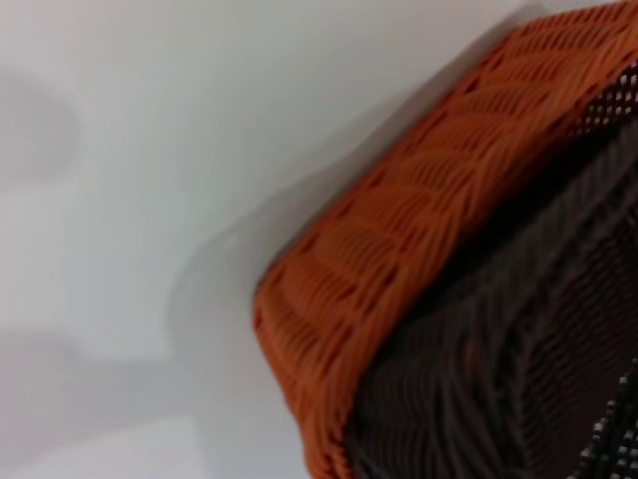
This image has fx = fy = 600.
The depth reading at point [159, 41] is twenty-six centimetres.
